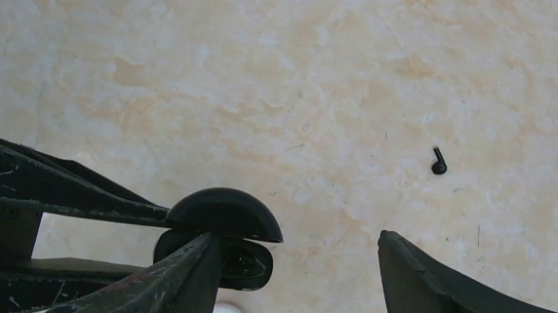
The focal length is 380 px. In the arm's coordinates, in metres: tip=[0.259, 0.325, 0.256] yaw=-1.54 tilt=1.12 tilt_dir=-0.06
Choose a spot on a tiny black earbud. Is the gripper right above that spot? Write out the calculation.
Tiny black earbud: at (439, 167)
Going straight down, the gripper lands at: (260, 260)
Gap right in the picture ≈ 0.193 m
Gap up in the picture ≈ 0.103 m
Picture right, in the arm's axes = (cos(yaw), sin(yaw)) = (cos(-1.54), sin(-1.54)) = (0.031, -1.000)
Picture up, in the arm's axes = (-sin(yaw), cos(yaw)) = (1.000, 0.031)
Move = gap right * picture right + gap up * picture up = 0.193 * (0.031, -1.000) + 0.103 * (1.000, 0.031) = (0.109, -0.190) m
Goal = tip + move = (0.259, 0.325) + (0.109, -0.190) = (0.368, 0.135) m
Distance to move = sqrt(0.109^2 + (-0.190)^2) = 0.219 m
Lined up (within 0.02 m)? 0.219 >= 0.02, so no
